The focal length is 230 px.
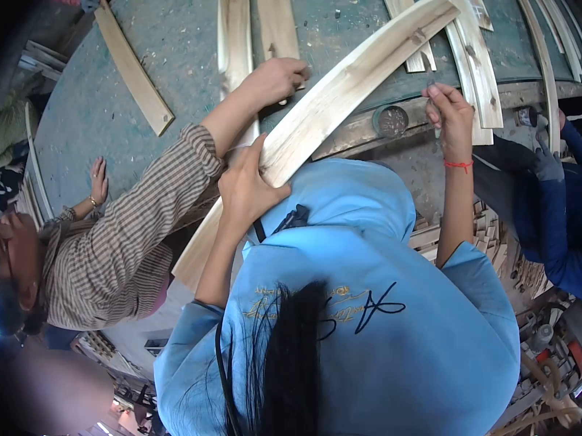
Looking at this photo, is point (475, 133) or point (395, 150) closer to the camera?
point (475, 133)

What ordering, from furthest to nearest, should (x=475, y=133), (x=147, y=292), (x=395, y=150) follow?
(x=395, y=150), (x=147, y=292), (x=475, y=133)

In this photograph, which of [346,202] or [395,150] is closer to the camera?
[346,202]

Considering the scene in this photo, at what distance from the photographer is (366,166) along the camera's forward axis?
0.422 m

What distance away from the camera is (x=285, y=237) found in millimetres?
309

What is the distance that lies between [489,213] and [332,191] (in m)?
1.599

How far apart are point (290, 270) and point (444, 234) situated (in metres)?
0.274

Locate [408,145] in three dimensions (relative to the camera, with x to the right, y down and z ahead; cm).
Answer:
(68.4, -43.3, 114.2)

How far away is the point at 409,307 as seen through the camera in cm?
17.4

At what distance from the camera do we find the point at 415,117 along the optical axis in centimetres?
37.1

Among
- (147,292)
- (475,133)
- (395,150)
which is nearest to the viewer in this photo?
(475,133)

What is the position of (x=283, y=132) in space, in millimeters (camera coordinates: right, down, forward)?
(-13, -132, 329)

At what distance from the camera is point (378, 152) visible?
1.183 metres

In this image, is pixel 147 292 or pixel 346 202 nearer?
pixel 346 202

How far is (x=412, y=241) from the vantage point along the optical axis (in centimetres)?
100.8

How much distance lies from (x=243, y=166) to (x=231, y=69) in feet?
0.756

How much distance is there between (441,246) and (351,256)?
0.215m

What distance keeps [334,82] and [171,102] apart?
0.403m

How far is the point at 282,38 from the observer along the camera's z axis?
34.9 cm

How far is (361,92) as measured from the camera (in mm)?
296

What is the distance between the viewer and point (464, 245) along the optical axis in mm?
279

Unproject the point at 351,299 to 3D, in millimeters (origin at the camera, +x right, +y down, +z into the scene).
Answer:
(58, 79, 203)

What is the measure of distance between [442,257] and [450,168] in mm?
159
